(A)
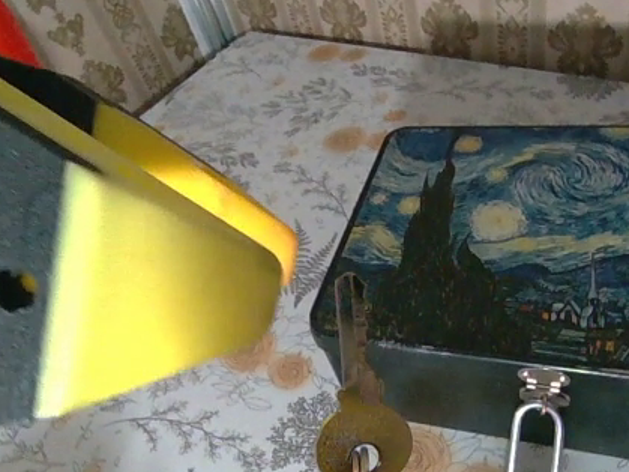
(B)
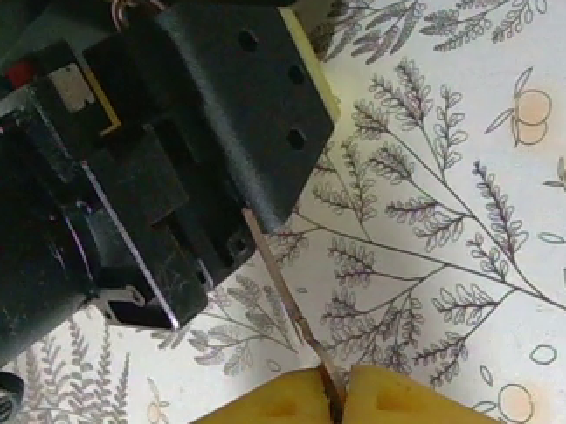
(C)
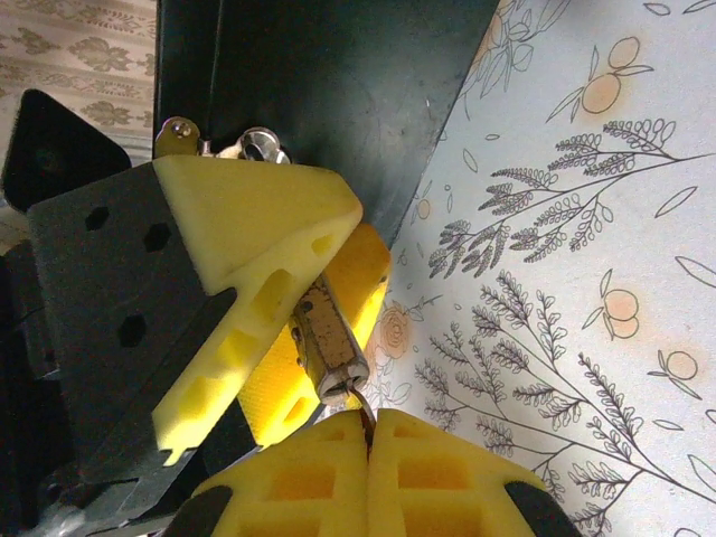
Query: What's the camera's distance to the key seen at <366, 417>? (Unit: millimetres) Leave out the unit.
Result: 86
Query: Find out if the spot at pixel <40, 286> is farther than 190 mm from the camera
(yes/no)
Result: No.
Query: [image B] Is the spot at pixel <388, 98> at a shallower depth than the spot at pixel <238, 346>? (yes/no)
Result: Yes.
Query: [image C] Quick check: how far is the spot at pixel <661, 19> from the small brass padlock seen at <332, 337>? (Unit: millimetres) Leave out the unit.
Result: 115
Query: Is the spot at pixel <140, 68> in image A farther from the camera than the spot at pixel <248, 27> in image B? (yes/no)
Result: Yes.
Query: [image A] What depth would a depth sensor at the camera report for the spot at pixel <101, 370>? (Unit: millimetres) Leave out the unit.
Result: 81
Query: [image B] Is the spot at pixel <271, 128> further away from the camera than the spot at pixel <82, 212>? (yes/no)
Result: Yes.
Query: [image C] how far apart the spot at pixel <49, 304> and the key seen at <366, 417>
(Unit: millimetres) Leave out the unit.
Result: 64
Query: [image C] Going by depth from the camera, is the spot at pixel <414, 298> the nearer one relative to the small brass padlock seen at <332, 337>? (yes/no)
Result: No.
